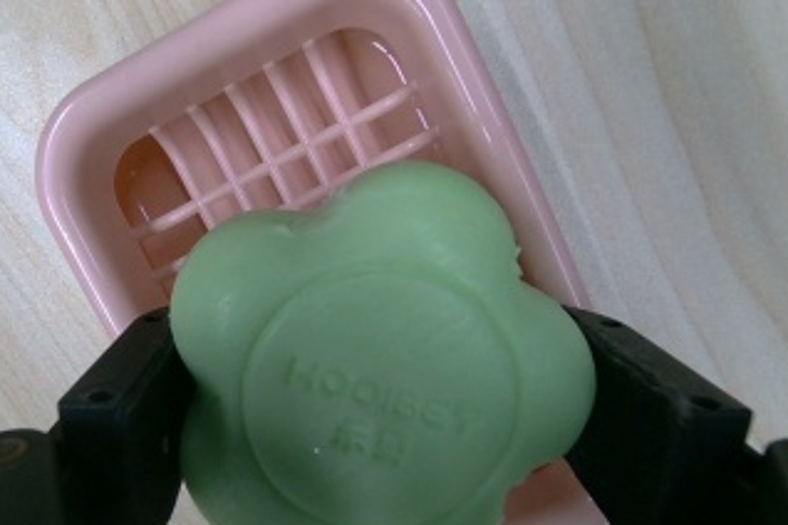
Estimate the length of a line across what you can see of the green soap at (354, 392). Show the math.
Actual size ~ 5.8 cm
Edge pixels: (184, 453), (567, 318)
Apparent size = sqrt((567 - 184)**2 + (453 - 318)**2) = 406 px
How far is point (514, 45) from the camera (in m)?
0.122
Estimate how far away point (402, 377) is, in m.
0.068
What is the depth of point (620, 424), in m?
0.075
